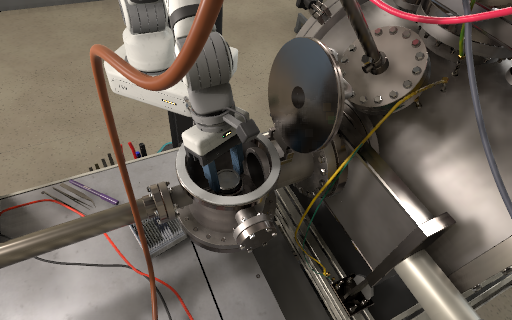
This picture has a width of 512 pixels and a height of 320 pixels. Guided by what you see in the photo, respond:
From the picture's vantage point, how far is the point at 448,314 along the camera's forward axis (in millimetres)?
482

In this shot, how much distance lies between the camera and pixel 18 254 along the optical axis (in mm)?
485

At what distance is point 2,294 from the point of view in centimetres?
63.0

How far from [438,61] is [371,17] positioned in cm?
17.9

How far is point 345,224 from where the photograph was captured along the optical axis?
2.216ft

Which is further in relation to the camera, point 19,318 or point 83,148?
point 83,148

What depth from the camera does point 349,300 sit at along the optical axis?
2.388 ft

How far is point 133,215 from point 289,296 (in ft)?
1.532

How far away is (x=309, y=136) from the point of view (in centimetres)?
52.2

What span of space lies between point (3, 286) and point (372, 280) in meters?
0.712

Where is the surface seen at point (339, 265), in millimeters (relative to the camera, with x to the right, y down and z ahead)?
(200, 253, 787)

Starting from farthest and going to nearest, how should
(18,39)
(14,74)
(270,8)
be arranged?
(270,8) → (18,39) → (14,74)

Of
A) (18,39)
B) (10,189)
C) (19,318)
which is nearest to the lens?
(19,318)

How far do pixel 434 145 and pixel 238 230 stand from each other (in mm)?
361

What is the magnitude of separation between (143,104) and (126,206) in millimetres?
1923

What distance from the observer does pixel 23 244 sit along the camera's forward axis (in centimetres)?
48.9

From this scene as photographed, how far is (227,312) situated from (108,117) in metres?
0.460

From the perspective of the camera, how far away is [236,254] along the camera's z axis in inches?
28.60

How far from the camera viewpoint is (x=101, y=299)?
64.1cm

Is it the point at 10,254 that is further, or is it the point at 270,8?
the point at 270,8

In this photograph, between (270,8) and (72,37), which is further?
(270,8)

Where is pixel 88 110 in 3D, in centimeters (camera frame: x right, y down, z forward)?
(-113.7, -33.6, 222.8)

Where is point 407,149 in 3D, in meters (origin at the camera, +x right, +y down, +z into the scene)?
(0.272, -0.019, 0.590)
